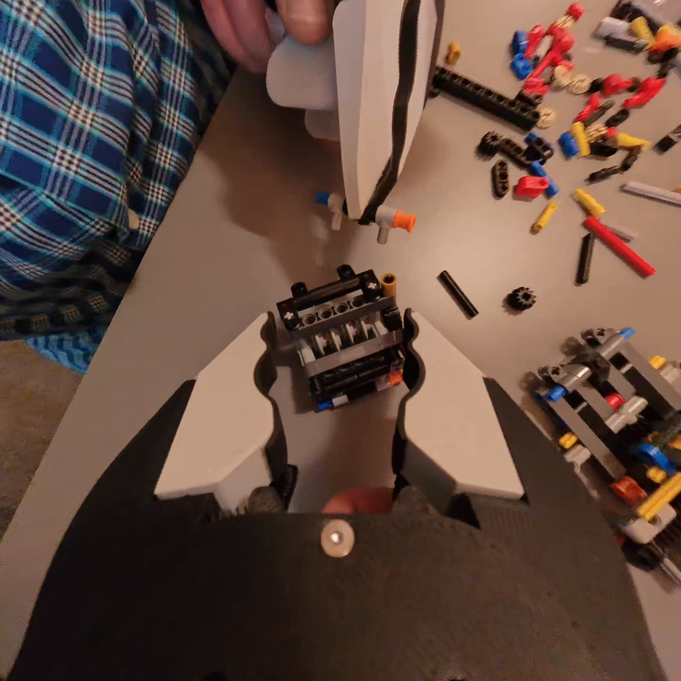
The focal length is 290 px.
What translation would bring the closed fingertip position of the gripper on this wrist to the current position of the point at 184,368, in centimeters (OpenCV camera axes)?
(-8.8, 3.0, 0.8)

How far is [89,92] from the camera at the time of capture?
11.7 cm

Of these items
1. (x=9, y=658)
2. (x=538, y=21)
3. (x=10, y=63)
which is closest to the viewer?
(x=10, y=63)

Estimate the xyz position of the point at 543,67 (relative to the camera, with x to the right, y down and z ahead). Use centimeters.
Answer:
(13.2, -17.7, 18.5)

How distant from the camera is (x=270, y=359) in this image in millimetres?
102

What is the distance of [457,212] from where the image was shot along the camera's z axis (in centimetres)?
17.5

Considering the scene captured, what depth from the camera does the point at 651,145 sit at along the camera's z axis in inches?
7.09

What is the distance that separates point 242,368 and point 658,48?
32.6 cm

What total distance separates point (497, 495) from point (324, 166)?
192mm

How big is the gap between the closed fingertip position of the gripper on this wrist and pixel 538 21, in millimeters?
249

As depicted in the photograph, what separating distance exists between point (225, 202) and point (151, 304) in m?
0.076

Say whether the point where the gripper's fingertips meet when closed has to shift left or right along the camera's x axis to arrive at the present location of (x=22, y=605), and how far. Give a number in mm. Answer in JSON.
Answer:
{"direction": "left", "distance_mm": 157}

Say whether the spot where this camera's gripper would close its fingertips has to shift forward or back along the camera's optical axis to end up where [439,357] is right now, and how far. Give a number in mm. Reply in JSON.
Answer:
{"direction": "back", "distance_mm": 52}

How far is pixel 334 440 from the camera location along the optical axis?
0.503 feet

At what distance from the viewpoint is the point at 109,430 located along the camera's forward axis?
0.508 ft

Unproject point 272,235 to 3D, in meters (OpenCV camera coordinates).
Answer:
(-0.041, -0.064, 0.173)

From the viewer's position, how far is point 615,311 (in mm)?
163

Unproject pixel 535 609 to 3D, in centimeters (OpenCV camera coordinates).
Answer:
(2.9, 3.9, 4.2)

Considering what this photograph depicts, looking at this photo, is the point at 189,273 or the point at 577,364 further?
the point at 189,273

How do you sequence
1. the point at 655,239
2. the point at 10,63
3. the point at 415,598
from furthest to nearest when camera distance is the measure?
the point at 655,239
the point at 10,63
the point at 415,598

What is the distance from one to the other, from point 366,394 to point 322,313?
48 millimetres

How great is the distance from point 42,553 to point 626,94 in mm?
433

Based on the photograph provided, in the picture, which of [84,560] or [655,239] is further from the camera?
[655,239]

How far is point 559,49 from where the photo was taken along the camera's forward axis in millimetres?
187

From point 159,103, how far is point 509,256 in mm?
214

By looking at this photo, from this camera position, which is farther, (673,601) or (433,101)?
(433,101)

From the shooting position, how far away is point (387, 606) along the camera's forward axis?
4.2cm
